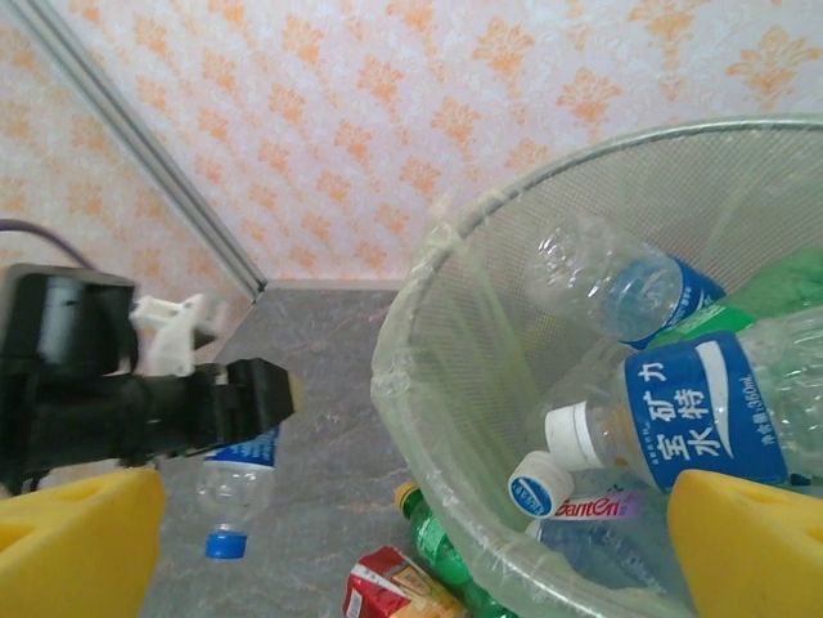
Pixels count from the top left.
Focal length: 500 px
1. If the green plastic bottle at (432,543) and the blue label at (696,398) were slid sideways until both sat on one line of sight from the camera, which would be hidden behind the other, the blue label at (696,398) or the green plastic bottle at (432,543)?
the green plastic bottle
2. A bar sliding in from the right side of the image would reach which one last, the blue label at (696,398) or the green plastic bottle at (432,543)?
the green plastic bottle
3. Scanning the photo from top to bottom, which of the green plastic bottle at (432,543) or the blue label at (696,398) would you reach last?
the green plastic bottle
4. If the arm reached for the image centre instead of the small bottle at (596,276), which way would it be off from the small bottle at (596,276), left or right?
left
5. If the camera moved only as far as the blue label at (696,398) is away, would it still fall short of the small bottle at (596,276)?
yes
6. To move the view from the green plastic bottle at (432,543) over to the small bottle at (596,276), should the frame pan right or left?
right
